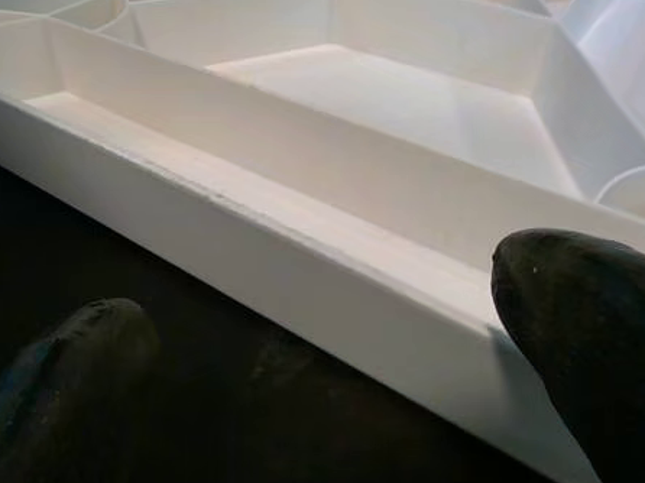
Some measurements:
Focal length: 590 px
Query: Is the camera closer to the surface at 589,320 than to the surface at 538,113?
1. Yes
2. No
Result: 1
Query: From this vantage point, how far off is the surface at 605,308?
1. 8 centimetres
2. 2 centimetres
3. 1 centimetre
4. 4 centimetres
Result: 1
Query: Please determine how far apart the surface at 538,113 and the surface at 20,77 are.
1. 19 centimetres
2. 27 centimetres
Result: 1
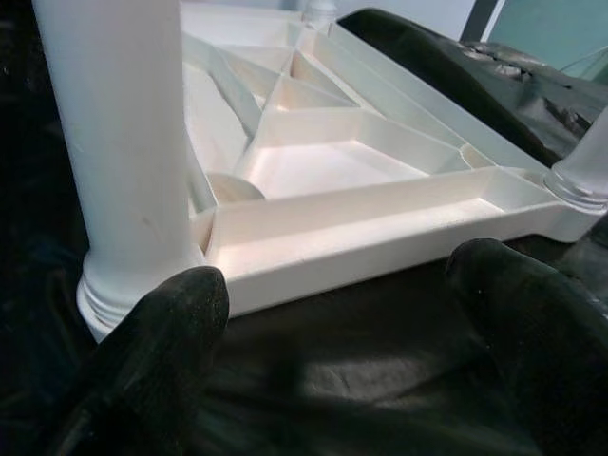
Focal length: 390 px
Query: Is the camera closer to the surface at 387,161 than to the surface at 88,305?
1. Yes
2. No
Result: 2
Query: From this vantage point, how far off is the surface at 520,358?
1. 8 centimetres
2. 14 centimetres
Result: 1
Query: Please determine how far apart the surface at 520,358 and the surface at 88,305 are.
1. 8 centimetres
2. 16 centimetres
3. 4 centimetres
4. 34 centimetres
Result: 2
